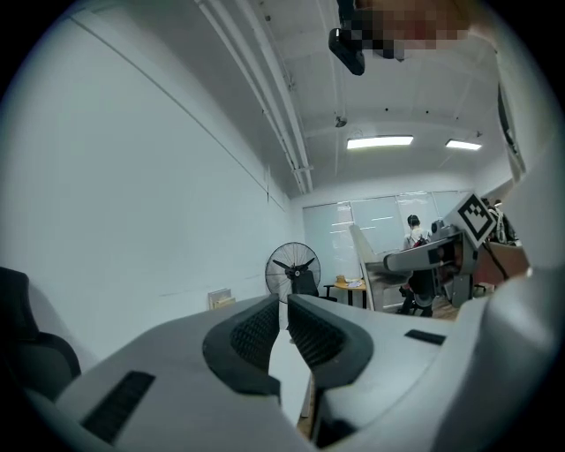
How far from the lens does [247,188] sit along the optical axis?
4.384ft

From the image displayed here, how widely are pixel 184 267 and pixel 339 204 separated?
301.4cm

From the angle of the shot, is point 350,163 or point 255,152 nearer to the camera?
point 255,152

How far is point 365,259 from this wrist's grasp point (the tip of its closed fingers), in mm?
149

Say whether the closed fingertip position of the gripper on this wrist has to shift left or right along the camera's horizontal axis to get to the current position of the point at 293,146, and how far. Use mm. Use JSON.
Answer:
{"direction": "right", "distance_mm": 164}

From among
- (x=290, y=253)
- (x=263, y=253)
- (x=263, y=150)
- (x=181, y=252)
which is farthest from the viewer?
(x=263, y=150)

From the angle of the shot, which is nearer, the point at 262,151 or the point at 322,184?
the point at 262,151

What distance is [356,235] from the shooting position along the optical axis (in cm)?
20.4

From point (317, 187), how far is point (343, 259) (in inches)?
69.29

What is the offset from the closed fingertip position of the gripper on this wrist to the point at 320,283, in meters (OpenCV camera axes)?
(0.816, 1.150, 2.537)

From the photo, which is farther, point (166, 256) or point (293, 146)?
point (293, 146)

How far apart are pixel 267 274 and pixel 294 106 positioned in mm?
2071

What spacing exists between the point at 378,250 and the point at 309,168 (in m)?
2.193

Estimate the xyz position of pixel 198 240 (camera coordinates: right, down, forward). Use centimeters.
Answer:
(-48.1, 7.6, 69.0)

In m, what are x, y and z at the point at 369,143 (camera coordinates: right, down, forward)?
(1.427, -1.374, 1.737)

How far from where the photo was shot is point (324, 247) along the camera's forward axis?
9.159ft

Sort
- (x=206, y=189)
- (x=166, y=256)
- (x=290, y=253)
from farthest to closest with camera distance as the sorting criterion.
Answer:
(x=290, y=253) > (x=206, y=189) > (x=166, y=256)

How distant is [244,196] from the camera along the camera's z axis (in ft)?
4.173

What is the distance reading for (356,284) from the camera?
1799 mm

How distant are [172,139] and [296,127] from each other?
1390 mm

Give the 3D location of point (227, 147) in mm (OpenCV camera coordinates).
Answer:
(-491, -714, 1043)

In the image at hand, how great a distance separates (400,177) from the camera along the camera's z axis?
2492mm

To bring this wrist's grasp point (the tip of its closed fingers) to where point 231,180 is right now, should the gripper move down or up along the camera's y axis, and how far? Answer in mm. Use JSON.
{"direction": "up", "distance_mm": 460}

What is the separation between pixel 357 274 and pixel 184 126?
10.714ft

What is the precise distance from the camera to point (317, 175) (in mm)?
3148

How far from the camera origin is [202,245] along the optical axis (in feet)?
2.346

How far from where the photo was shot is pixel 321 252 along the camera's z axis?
2.789 metres
